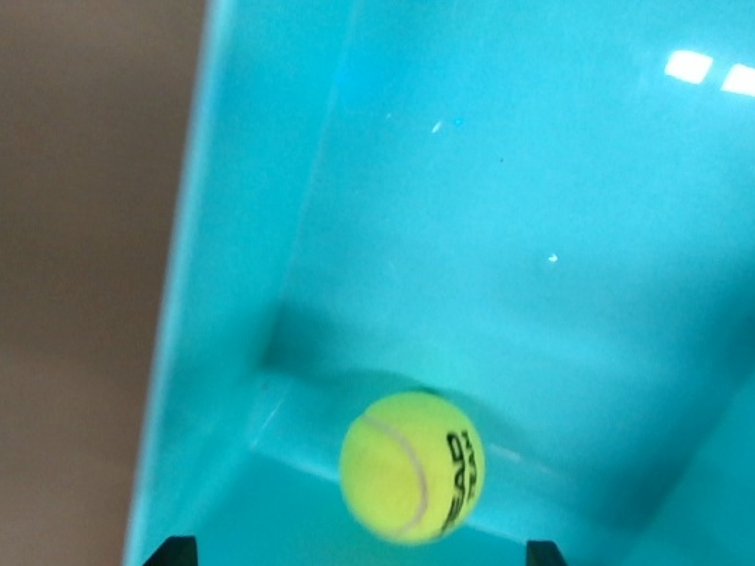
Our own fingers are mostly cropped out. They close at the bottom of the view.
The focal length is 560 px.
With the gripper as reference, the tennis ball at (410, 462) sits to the right.
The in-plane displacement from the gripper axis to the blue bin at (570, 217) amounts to 8 centimeters right and 11 centimeters up.
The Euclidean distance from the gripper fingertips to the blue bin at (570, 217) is 16 centimeters.
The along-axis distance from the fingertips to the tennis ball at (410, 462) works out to 7 centimeters.
